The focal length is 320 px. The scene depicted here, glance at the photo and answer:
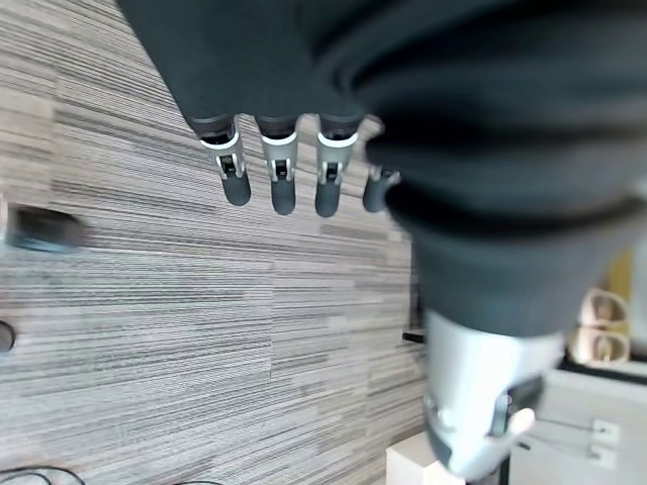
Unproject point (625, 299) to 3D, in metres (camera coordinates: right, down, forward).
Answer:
(0.777, 0.104, 0.834)

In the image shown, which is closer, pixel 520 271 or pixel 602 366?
pixel 520 271

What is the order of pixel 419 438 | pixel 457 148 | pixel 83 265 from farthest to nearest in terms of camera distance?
pixel 419 438
pixel 83 265
pixel 457 148

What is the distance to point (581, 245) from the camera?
0.064 meters

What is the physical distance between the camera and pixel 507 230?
6.2 cm

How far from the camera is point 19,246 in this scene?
476mm

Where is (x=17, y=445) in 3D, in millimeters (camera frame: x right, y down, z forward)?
(-485, 286, 475)

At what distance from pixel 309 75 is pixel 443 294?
0.062 m

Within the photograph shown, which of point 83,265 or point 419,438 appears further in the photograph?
point 419,438

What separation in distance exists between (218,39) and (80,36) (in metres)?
0.698

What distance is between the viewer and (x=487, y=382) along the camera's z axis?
0.104m

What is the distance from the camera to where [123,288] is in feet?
1.877

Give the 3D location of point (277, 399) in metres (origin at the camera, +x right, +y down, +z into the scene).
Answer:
(-0.131, 0.339, 0.768)

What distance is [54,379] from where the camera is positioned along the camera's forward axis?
50.8 centimetres

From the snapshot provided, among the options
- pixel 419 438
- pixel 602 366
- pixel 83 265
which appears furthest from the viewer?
pixel 419 438

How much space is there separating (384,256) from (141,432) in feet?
2.474

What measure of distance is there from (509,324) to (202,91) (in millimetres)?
96

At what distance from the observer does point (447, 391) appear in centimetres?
11.7

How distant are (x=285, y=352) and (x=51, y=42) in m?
0.730

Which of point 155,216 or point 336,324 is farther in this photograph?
point 336,324

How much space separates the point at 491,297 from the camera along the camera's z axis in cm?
7.7

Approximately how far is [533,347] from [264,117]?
100 mm

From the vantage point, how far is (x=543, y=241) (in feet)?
0.205
